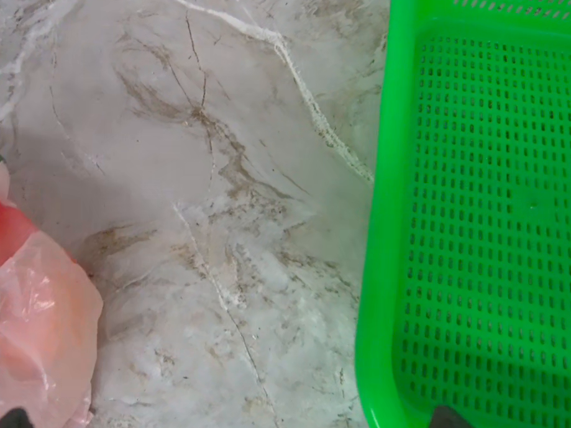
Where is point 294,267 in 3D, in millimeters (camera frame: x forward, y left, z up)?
(310, -4, -36)

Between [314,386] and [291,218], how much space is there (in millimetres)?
110

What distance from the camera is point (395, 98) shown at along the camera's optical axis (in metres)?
0.245

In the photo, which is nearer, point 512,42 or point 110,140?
point 110,140

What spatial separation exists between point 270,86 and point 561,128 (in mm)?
232

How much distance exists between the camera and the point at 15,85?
1.114 feet

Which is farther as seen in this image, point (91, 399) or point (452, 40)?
point (452, 40)

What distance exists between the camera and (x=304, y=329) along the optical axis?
0.297 metres

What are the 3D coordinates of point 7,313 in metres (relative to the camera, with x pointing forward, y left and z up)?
(0.205, 0.147, -0.049)

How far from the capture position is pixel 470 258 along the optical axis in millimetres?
317

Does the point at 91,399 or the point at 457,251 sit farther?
the point at 457,251

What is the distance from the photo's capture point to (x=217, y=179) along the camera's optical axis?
327 millimetres

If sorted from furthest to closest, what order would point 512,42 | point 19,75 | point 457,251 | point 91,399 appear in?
1. point 512,42
2. point 19,75
3. point 457,251
4. point 91,399

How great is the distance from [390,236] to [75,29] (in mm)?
335

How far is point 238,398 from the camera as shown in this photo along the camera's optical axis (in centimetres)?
28.1

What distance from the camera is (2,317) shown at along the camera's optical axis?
204 millimetres

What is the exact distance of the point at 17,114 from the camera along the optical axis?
0.331 meters

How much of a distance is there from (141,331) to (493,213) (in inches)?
10.48

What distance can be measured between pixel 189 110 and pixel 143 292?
146 mm

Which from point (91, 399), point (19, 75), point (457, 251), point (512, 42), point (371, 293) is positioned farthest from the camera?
point (512, 42)

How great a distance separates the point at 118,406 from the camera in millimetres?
272

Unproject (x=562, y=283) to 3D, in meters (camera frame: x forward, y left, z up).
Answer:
(0.317, -0.186, -0.043)

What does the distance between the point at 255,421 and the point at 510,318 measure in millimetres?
182
